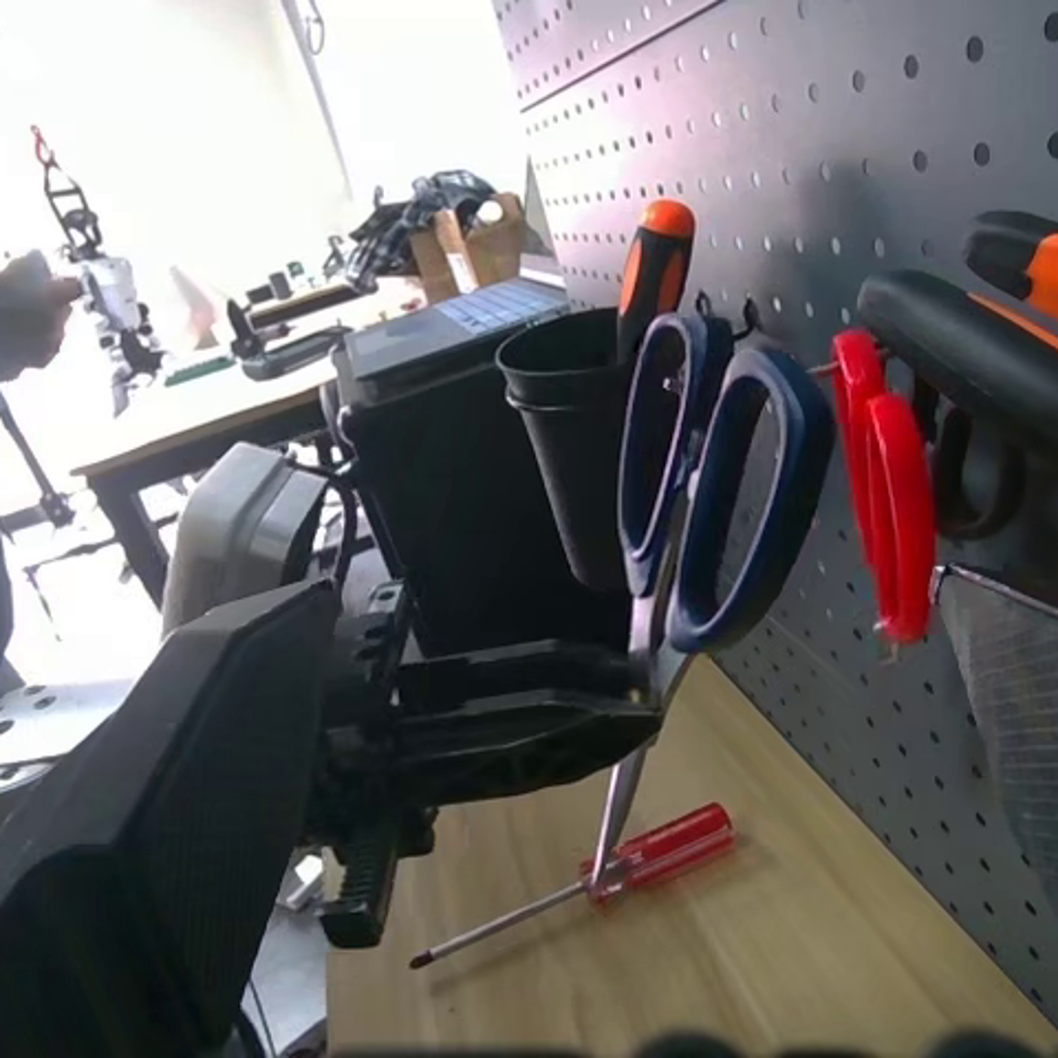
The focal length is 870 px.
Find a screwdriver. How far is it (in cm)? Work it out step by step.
Position in the image: (699, 836)
Edge pixels: (417, 969), (730, 822)
Apparent size = sqrt((730 - 417)^2 + (969 - 822)^2) = 346 px
Real size ≈ 17.6 cm
Distance = focal length * real size / apparent size = 870 * 17.6 / 346 = 44.3 cm
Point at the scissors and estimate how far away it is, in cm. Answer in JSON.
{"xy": [699, 395], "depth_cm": 21.5}
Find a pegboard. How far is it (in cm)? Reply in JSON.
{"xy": [832, 137], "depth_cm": 26.8}
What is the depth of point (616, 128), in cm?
43.5
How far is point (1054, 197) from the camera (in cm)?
19.6
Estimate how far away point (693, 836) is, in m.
0.446
